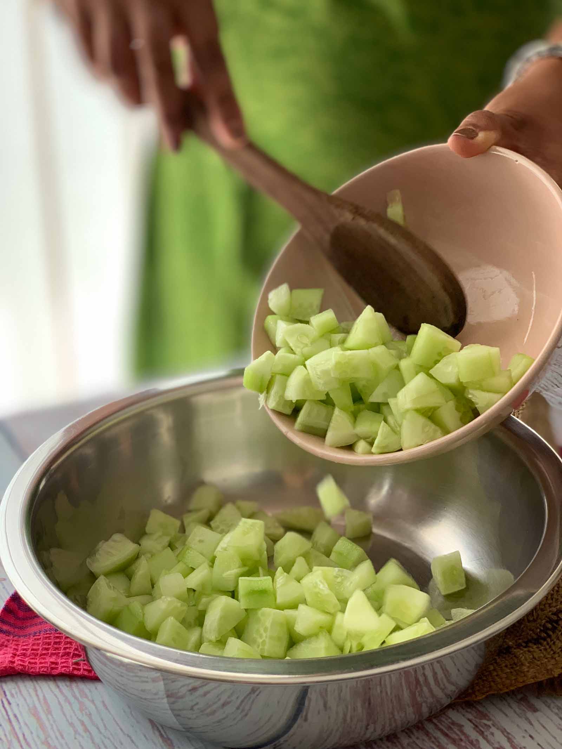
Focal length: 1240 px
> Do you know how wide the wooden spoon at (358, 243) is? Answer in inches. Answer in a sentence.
Measured across, the wooden spoon at (358, 243) comes to 2.0 in.
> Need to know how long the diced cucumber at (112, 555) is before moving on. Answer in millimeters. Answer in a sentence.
In real life, the diced cucumber at (112, 555) is about 27 mm long.
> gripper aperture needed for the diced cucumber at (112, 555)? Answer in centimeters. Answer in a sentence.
For the diced cucumber at (112, 555), the width is 1.7 cm.
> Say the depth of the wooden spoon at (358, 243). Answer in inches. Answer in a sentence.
In camera coordinates, the wooden spoon at (358, 243) has a depth of 25.4 in.
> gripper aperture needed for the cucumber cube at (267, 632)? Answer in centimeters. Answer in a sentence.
To fit around the cucumber cube at (267, 632), the fingers should spread 2.1 cm.
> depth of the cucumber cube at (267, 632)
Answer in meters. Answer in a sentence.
From the lens, the cucumber cube at (267, 632) is about 0.569 m away.
